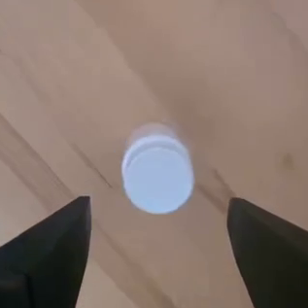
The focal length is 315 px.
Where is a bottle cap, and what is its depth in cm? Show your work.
Location: (158, 176)
Opposite edges: (122, 169), (192, 169)
Apparent size = 192 - 122 = 70 px
Physical size ~ 3.6 cm
Depth = focal length * physical size / apparent size = 315 * 3.6 / 70 = 16.2 cm
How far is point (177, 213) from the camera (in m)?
0.234
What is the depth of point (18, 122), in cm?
23.3
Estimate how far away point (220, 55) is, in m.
0.208
